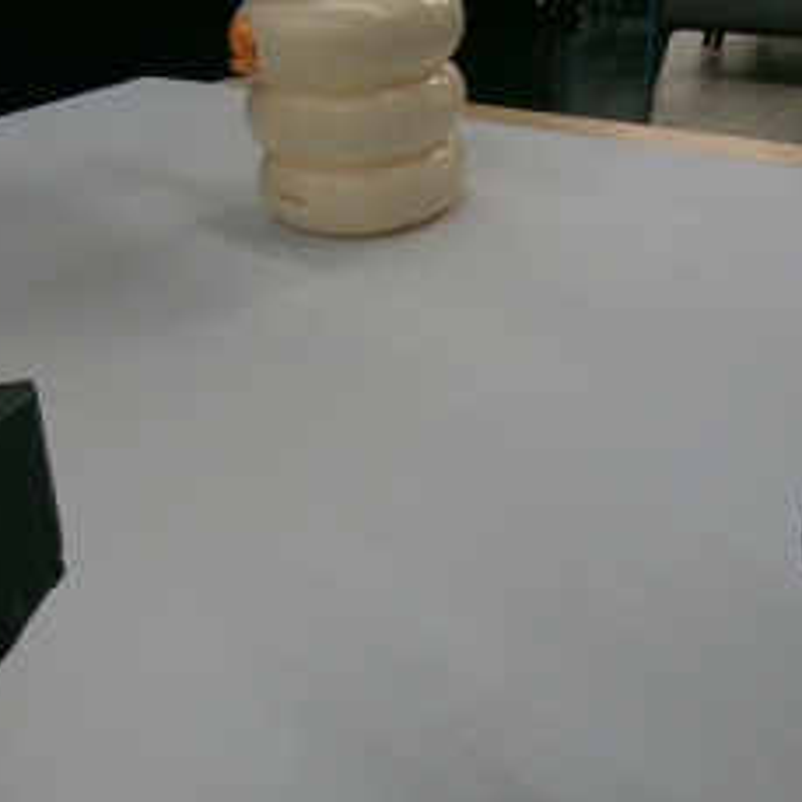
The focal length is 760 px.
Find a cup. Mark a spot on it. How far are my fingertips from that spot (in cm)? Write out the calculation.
Where the fingertips would meet: pixel (437, 464), depth ≈ 11.2 cm
Cup: pixel (365, 120), depth ≈ 32.0 cm
Ahead = object depth − fingertip depth = 32.0 − 11.2 = 20.8 cm
Right of the fingertips ≈ -1.3 cm
Down from the fingertips ≈ -13.2 cm
Total distance = √(ahead² + right² + down²) = √(20.8² + (-1.3)² + (-13.2)²) = 24.7 cm
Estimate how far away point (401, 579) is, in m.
0.184
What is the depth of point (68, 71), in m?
0.860
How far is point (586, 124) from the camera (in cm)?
53.6
